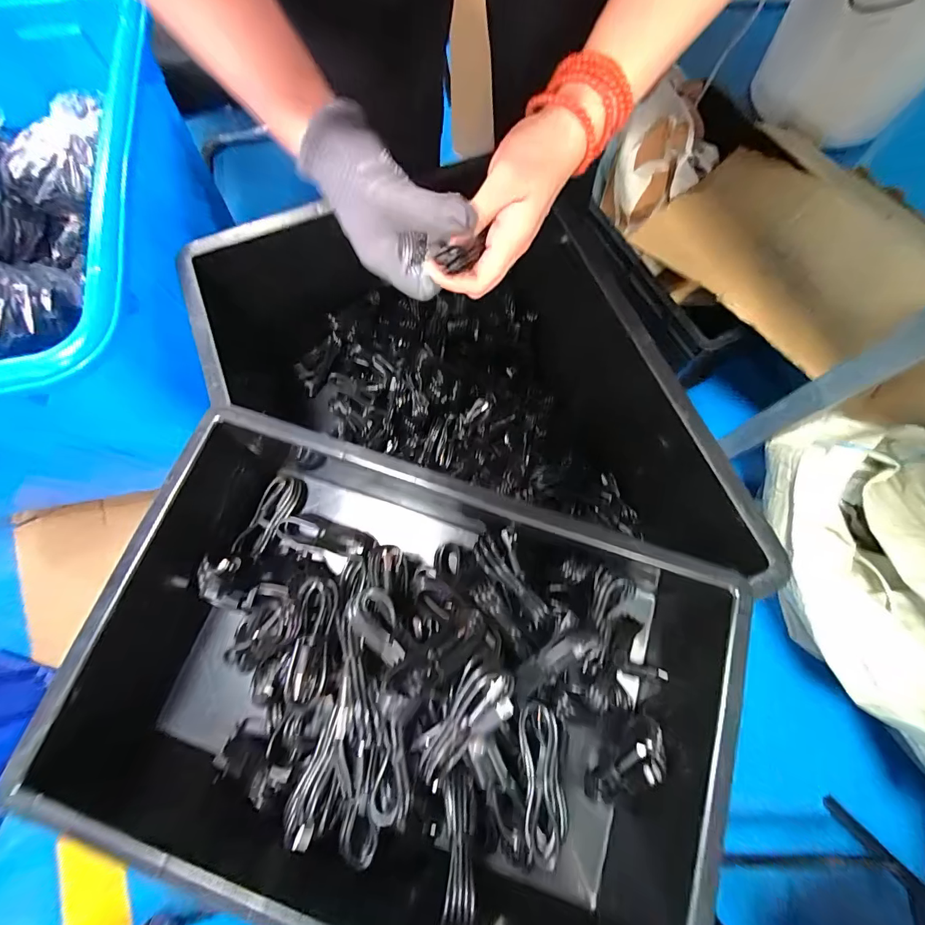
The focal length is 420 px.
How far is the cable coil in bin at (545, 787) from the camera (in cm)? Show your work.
Endpoints: (539, 703), (549, 871)
Real span ~ 10.1 cm
Span in pixels = sqrt((549 - 539)**2 + (871 - 703)**2) = 168 px
Distance from the camera = focal length * real span / span in pixels = 420 * 10.1 / 168 = 25.2 cm
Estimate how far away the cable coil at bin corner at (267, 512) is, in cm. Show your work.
Endpoints: (297, 477), (248, 557)
Real span ~ 7.6 cm
Span in pixels = sqrt((297 - 248)**2 + (557 - 477)**2) = 94 px
Distance from the camera = focal length * real span / span in pixels = 420 * 7.6 / 94 = 34.0 cm
